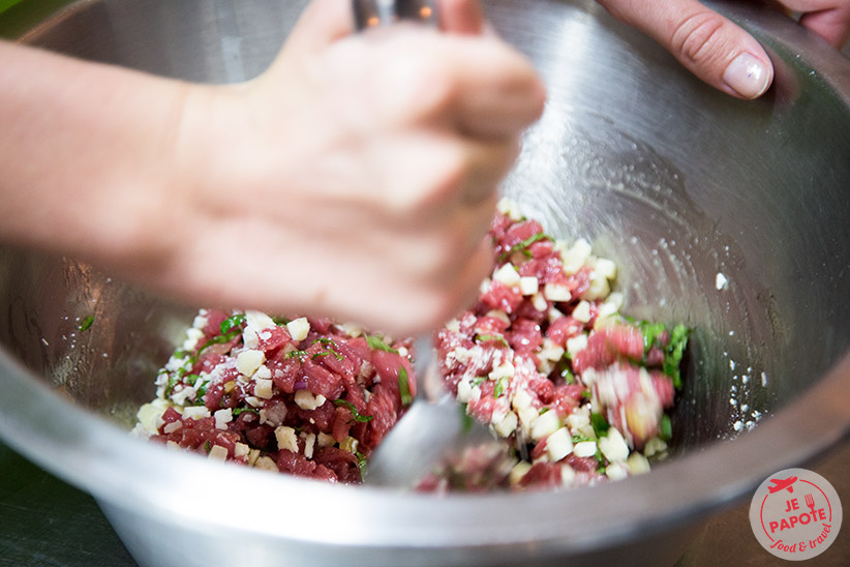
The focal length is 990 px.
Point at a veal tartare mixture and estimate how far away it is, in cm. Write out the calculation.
Position in the image: (486, 358)
Opposite edges: (139, 412), (680, 358)
Size in pixels = √((680 − 139)² + (412 − 358)²) = 544 px
Actual size ≈ 20.0 cm
Depth = focal length × actual size ÷ size in pixels = 990 × 20.0 ÷ 544 = 36.4 cm
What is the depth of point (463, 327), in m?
0.389
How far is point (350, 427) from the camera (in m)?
0.353
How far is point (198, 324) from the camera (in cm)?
39.5
